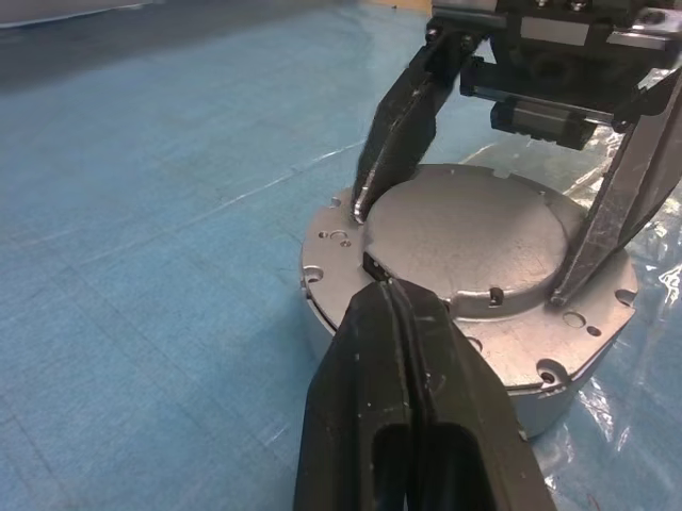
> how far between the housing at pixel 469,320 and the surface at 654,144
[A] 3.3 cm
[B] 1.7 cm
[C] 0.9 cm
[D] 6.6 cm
[D] 6.6 cm
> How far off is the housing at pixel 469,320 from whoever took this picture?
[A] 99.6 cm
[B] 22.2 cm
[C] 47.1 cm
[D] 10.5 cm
[D] 10.5 cm
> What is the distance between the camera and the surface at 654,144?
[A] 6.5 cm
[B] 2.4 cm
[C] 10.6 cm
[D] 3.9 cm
[C] 10.6 cm
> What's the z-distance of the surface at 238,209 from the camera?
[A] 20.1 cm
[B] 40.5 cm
[A] 20.1 cm
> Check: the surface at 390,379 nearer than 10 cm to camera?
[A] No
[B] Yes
[B] Yes
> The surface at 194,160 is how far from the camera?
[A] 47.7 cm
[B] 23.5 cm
[B] 23.5 cm
